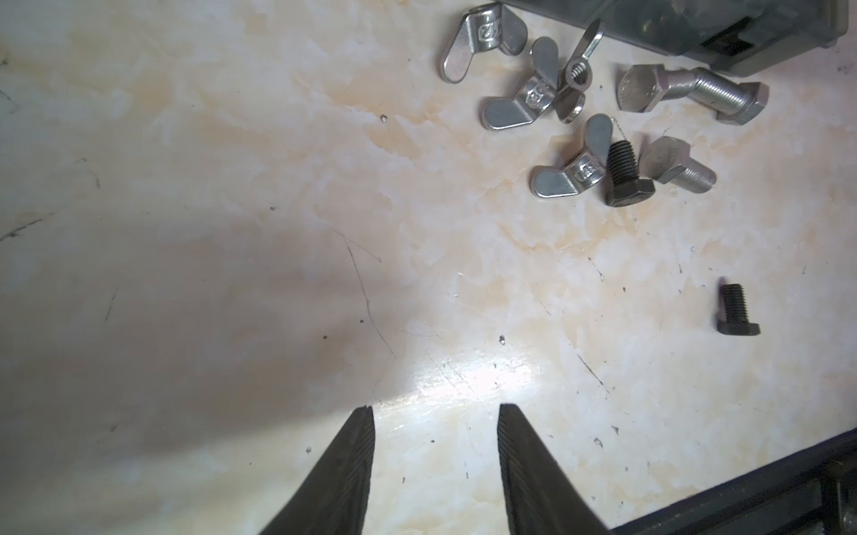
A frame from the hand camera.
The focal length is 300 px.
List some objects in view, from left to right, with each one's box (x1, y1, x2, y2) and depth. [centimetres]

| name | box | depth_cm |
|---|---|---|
| black bolt | [605, 140, 655, 207] | 17.1 |
| silver bolt | [617, 65, 770, 125] | 17.5 |
| silver bolt | [639, 136, 716, 193] | 17.8 |
| black bolt | [717, 284, 760, 336] | 20.3 |

